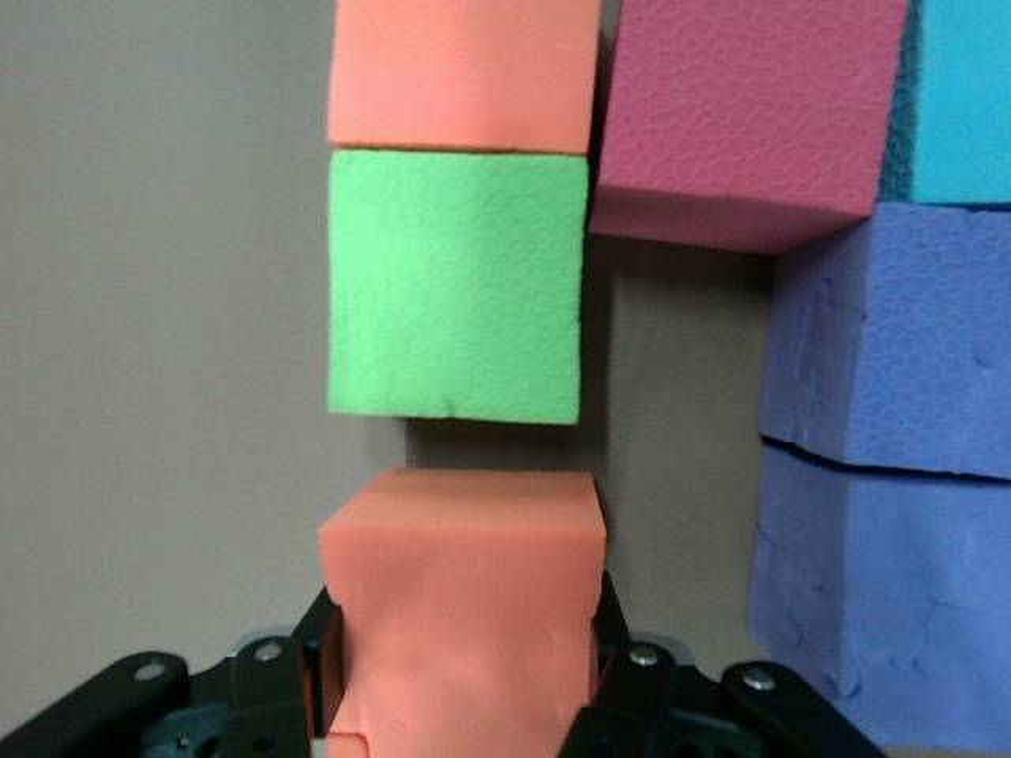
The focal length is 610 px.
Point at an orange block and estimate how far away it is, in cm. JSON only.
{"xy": [462, 572], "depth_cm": 13.0}
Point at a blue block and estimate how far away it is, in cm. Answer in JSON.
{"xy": [890, 346], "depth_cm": 13.3}
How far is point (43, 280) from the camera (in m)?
0.21
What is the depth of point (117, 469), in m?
0.21
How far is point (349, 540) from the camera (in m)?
0.13
